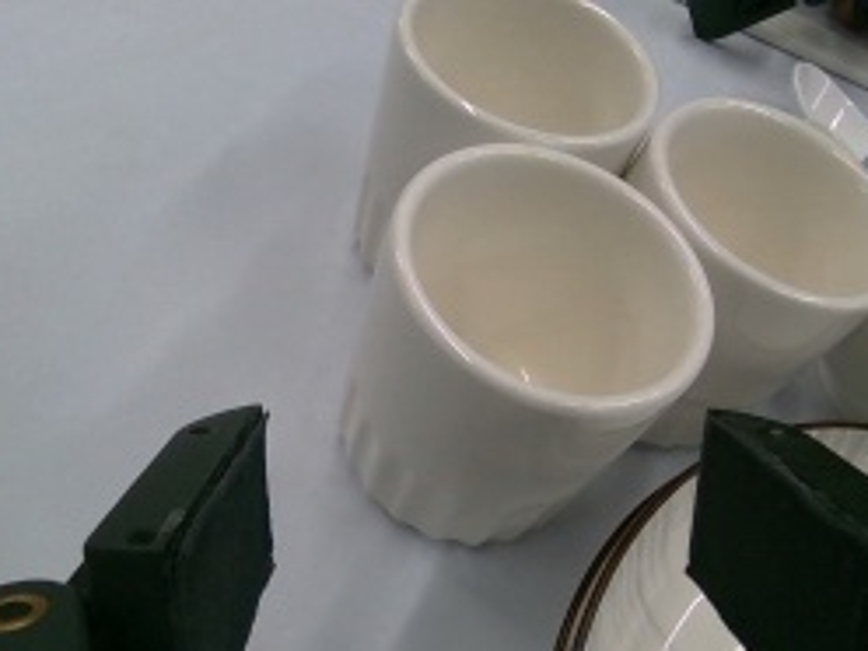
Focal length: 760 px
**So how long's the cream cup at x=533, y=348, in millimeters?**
84 millimeters

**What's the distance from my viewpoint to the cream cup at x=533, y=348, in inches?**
7.5 inches

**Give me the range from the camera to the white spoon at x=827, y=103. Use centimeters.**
28.7 centimeters

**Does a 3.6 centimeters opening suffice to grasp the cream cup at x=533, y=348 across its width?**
no

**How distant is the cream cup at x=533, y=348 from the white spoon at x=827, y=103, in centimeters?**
18.9 centimeters

